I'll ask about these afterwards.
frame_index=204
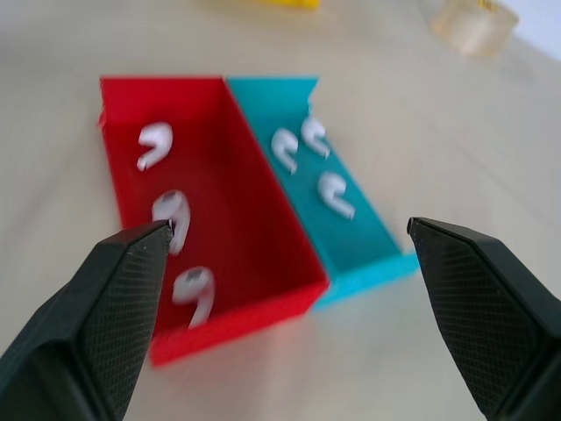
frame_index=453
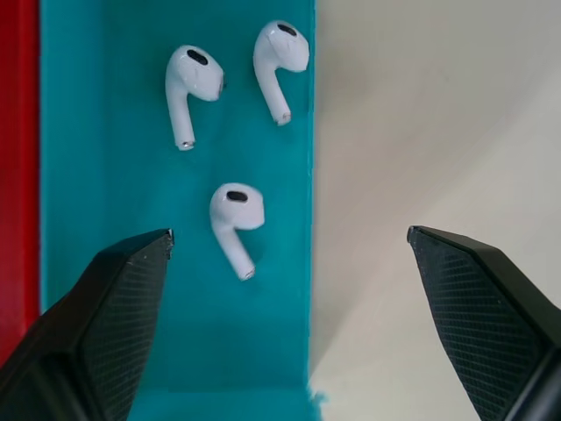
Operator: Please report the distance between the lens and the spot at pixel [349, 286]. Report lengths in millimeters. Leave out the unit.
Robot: 142
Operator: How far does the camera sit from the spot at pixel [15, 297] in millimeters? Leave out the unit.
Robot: 89
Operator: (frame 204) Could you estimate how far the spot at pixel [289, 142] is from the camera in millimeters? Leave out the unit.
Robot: 235
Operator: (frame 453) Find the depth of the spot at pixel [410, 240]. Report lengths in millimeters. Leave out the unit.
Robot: 105
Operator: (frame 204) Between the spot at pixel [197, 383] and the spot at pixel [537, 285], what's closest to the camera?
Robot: spot at pixel [537, 285]
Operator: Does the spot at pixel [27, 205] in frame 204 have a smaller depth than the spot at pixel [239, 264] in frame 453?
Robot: No.
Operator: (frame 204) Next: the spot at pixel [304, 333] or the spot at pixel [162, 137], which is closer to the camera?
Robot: spot at pixel [304, 333]
